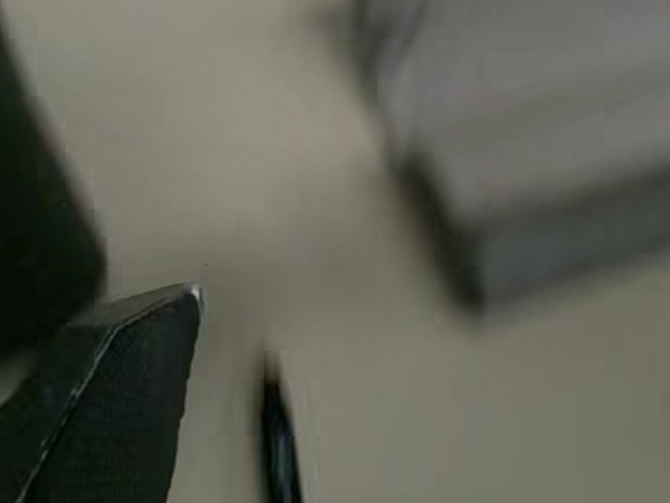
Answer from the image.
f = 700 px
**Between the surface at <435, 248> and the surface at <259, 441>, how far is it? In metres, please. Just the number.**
0.080

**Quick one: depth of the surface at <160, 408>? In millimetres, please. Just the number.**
87

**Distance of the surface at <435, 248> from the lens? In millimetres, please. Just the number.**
221

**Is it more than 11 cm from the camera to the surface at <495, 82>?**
Yes

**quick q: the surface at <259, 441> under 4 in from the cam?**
No

